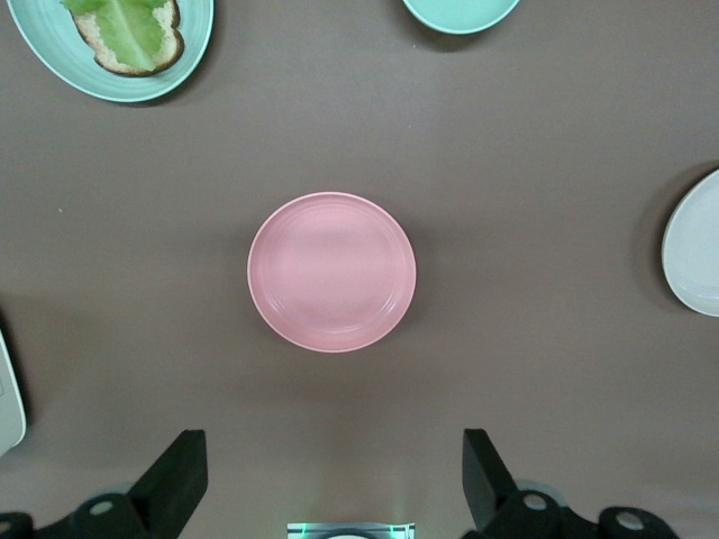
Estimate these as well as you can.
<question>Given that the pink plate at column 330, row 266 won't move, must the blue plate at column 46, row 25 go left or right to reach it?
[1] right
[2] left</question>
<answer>[1]</answer>
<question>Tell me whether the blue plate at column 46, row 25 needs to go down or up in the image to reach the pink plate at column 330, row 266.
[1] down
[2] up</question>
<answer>[1]</answer>
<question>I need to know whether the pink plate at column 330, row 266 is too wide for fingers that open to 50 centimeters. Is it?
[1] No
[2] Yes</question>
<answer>[1]</answer>
